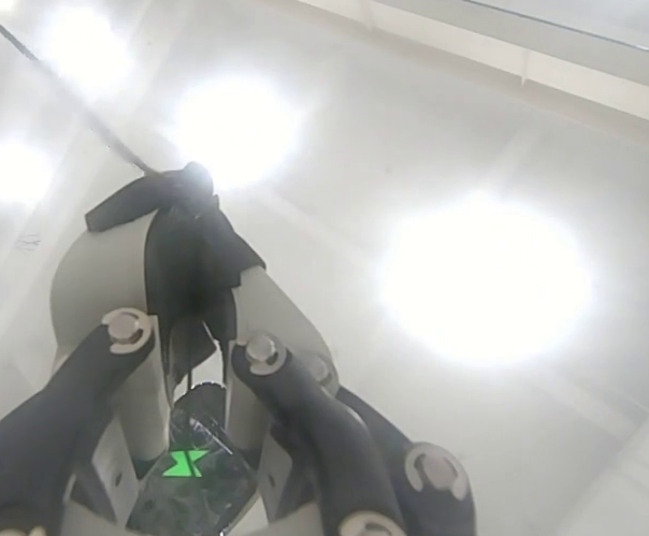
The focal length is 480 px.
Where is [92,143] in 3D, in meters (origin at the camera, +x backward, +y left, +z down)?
(-3.243, 1.744, -0.944)

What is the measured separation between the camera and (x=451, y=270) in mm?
2275

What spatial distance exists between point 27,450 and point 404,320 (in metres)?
2.437

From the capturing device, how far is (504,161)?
2.468 m

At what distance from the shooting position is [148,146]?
10.272 ft

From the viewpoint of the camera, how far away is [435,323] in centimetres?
237.8

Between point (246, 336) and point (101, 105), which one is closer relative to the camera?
point (246, 336)

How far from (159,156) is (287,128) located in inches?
36.89

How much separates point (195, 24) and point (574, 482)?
3.214 meters

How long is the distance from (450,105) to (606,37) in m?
0.712

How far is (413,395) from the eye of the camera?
96.32 inches

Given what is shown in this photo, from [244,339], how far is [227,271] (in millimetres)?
26

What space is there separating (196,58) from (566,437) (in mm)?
2856

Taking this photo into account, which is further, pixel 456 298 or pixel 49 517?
pixel 456 298

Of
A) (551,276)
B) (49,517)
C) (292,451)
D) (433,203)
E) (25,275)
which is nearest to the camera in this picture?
(49,517)

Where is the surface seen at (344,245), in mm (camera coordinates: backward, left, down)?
(-2621, -71, -130)

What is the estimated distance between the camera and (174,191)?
0.127 meters

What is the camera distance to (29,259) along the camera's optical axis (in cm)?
326.0

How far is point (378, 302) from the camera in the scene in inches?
99.48

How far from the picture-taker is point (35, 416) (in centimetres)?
7.3

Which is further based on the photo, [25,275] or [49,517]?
[25,275]

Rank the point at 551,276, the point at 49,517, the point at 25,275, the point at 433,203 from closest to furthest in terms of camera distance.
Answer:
the point at 49,517 < the point at 551,276 < the point at 433,203 < the point at 25,275

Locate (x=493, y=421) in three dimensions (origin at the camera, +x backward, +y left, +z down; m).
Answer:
(-2.357, -0.664, 0.636)
